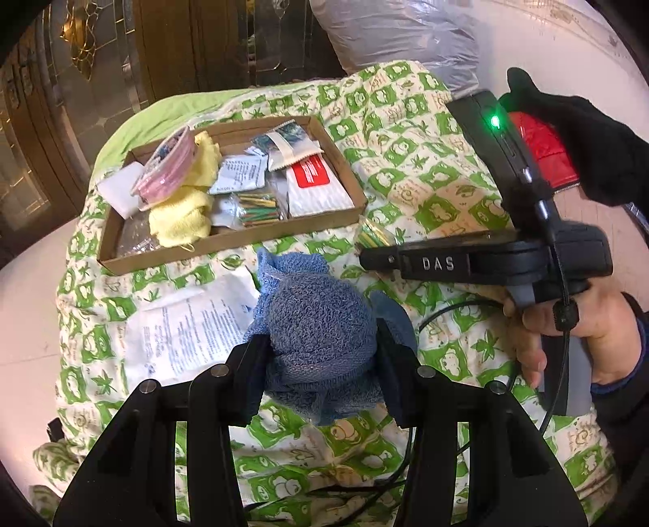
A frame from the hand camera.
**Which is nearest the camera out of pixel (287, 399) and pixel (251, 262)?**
pixel (287, 399)

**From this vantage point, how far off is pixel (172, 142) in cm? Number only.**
20.8

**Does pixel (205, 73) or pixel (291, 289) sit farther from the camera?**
pixel (205, 73)

